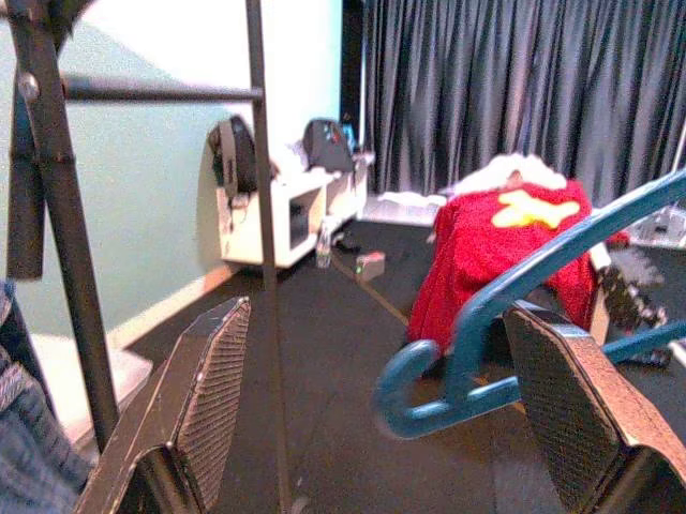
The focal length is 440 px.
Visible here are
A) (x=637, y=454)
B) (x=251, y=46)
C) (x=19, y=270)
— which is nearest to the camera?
(x=637, y=454)

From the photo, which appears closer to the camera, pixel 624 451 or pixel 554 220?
pixel 624 451

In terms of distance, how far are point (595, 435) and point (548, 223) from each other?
140.4 cm

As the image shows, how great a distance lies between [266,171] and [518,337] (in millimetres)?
529

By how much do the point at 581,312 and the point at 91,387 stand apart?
3.904ft

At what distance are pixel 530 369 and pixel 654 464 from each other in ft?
0.11

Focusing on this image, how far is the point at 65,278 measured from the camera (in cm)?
28.1

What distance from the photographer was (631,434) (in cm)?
6.5

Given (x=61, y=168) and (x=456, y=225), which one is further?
(x=456, y=225)

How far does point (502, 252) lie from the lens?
4.084 ft

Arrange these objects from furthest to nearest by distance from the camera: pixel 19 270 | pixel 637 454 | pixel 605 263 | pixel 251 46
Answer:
pixel 605 263, pixel 251 46, pixel 19 270, pixel 637 454

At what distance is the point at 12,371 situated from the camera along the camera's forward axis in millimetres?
240

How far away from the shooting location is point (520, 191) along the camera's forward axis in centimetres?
154.4

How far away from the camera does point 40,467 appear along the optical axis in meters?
0.27

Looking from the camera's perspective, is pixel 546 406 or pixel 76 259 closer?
pixel 546 406

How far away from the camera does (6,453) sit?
9.69 inches

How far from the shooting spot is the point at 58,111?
253 mm

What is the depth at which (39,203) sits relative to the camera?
259mm

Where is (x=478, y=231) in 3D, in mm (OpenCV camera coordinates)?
(408, -62, 1317)

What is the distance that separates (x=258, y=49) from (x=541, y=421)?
554 mm

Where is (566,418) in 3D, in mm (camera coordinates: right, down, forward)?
(41, 30, 79)

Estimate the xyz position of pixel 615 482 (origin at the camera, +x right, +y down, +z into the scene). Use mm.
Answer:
(44, 37, 69)

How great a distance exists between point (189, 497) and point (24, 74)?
26.4 centimetres
